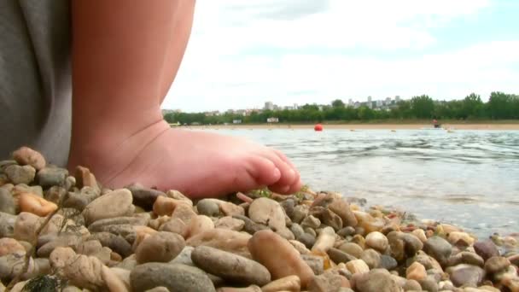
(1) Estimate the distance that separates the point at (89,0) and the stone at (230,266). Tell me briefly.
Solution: Roughly 239 millimeters in a straight line.
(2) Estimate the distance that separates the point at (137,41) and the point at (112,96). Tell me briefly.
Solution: Roughly 40 millimeters in a straight line.
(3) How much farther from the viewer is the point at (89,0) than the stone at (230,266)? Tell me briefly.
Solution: by 164 millimeters
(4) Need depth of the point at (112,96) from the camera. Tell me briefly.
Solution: 622 millimeters, roughly.
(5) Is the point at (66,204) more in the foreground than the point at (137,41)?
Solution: Yes.
